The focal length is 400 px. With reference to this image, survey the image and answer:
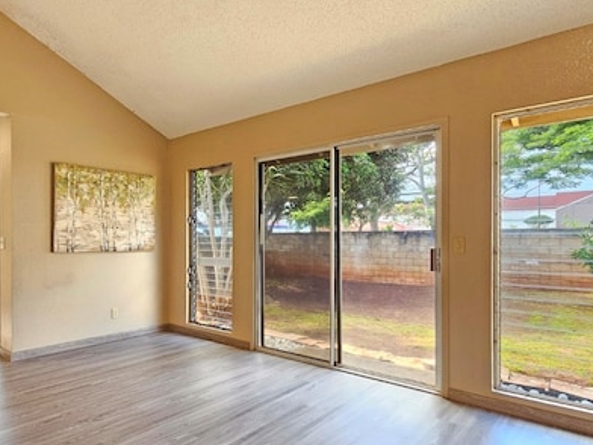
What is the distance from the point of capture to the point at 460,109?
3296mm

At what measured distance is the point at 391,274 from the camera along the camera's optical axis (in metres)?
3.65

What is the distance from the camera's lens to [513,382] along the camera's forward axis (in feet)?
10.1

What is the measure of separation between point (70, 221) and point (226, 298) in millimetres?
1986

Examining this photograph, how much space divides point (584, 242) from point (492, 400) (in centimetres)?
124

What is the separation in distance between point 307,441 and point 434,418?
0.97 m

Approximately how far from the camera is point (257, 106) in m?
4.32

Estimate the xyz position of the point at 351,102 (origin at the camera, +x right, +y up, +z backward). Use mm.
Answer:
(466, 1090, -3824)

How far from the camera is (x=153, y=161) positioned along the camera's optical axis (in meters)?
5.10

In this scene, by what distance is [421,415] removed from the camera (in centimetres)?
287

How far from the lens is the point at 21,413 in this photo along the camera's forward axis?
247 cm

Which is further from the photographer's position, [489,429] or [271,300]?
[271,300]

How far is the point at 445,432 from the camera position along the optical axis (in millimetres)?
2640

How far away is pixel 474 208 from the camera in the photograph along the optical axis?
321 centimetres

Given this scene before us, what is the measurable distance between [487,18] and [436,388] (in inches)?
106

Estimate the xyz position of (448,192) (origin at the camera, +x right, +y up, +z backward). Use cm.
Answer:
(114, 22, -332)

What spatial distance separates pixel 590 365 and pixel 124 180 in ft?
15.2

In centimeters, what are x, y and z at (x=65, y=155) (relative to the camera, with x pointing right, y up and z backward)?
(-256, 75, -413)

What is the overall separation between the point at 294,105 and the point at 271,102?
238 mm

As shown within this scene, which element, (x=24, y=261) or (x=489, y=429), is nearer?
(x=489, y=429)

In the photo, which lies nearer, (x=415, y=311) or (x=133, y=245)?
(x=415, y=311)

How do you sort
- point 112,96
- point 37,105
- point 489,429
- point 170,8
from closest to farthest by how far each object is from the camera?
point 489,429 → point 170,8 → point 37,105 → point 112,96

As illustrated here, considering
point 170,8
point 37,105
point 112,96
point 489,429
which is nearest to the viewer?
point 489,429
